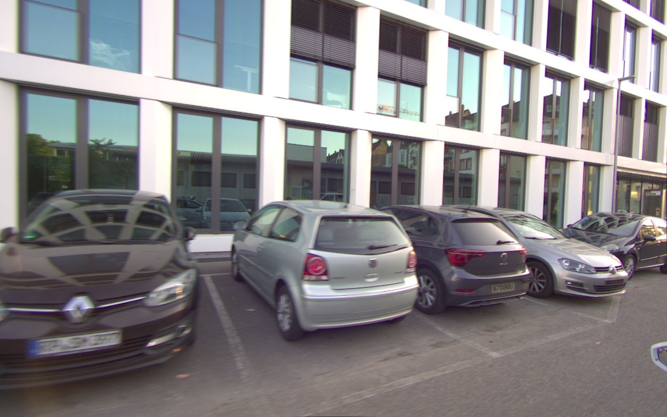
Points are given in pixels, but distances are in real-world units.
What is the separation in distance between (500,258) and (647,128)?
65.9 feet

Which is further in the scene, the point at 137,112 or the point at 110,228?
the point at 137,112

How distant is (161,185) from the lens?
25.3 feet

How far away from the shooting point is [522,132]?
13.9m

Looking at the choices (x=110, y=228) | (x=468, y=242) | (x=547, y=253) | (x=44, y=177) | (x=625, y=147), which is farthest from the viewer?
(x=44, y=177)

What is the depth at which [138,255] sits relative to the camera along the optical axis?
3.17 metres

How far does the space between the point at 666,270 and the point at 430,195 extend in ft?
21.2

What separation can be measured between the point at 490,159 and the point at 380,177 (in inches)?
660

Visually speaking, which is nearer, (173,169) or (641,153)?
(173,169)

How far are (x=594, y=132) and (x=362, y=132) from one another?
13334 mm

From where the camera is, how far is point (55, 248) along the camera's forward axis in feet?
10.1

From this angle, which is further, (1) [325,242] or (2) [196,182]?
(2) [196,182]

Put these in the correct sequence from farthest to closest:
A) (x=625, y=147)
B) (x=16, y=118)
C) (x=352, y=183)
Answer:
1. (x=625, y=147)
2. (x=352, y=183)
3. (x=16, y=118)

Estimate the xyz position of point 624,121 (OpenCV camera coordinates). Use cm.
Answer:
(1456, -434, 1724)

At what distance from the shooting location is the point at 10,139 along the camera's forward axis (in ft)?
21.5

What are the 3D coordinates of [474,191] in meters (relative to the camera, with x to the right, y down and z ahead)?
(5.08, -0.67, 12.59)

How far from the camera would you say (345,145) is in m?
10.2

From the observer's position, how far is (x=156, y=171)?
757cm

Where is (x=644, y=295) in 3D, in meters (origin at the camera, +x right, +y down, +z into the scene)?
(5.64, 1.49, 6.25)

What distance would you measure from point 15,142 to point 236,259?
16.9 ft

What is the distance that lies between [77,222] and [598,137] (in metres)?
19.9

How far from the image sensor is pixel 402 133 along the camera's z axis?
416 inches

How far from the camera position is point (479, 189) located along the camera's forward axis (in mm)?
12450
